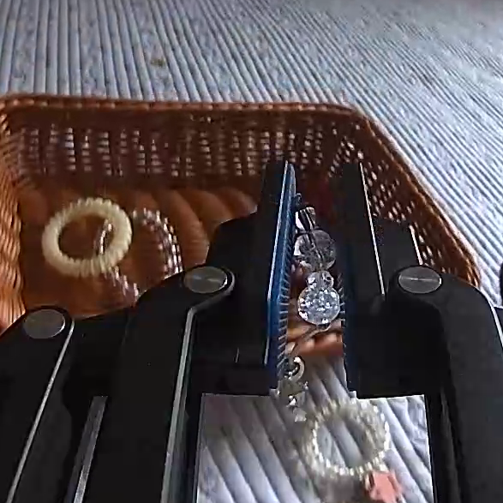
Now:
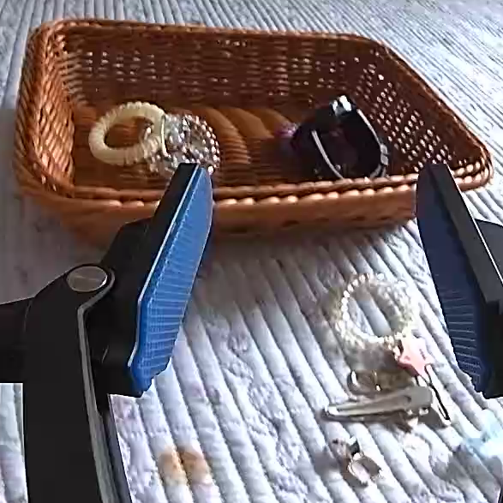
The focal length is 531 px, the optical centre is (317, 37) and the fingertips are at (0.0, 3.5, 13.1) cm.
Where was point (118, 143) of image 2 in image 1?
[73, 249]
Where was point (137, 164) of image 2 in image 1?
[94, 278]
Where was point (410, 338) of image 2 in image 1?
[382, 468]
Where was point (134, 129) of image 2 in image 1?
[89, 229]
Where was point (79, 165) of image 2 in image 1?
[28, 276]
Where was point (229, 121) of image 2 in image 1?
[192, 209]
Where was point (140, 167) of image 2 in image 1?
[96, 281]
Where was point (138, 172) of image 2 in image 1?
[94, 287]
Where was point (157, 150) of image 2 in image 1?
[115, 262]
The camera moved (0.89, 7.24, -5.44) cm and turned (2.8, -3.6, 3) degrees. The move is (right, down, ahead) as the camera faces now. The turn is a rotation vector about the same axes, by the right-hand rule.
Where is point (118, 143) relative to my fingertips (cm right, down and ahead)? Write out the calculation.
In image 1: (73, 249)
Lens distortion: too large to triangulate
Depth ~ 32.8 cm
Right of the camera ~ -13.1 cm
Down from the camera ~ 7.0 cm
From the fingertips = (right, down, depth) - fingertips = (-13.1, 7.0, 32.8) - (0.0, 3.5, 13.1) = (-13.1, 3.5, 19.7) cm
Between the fingers? no
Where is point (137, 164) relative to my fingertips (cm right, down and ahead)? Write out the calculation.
In image 1: (94, 278)
Lens distortion: too large to triangulate
Depth ~ 30.9 cm
Right of the camera ~ -11.1 cm
Down from the camera ~ 7.9 cm
From the fingertips = (right, down, depth) - fingertips = (-11.1, 7.9, 30.9) - (0.0, 3.5, 13.1) = (-11.1, 4.4, 17.8) cm
Between the fingers? no
